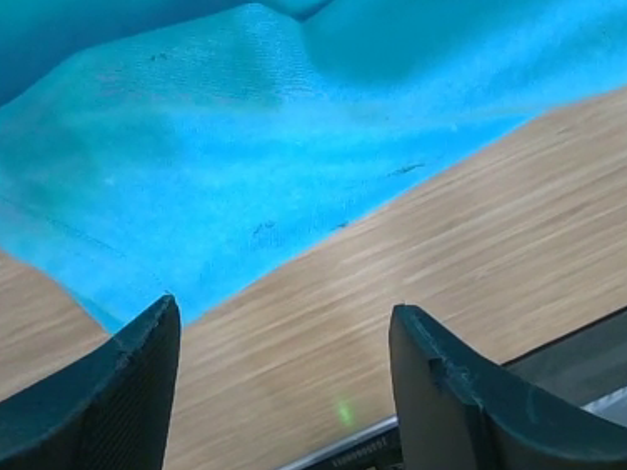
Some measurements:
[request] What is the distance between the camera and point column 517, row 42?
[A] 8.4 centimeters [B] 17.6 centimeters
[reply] B
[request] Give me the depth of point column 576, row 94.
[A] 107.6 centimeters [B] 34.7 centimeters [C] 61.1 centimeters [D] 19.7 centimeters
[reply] D
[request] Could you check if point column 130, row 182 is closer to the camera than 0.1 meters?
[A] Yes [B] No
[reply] B
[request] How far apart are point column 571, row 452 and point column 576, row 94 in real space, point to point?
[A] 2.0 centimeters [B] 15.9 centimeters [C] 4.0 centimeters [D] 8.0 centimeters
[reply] B
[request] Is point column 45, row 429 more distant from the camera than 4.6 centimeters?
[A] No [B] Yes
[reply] B
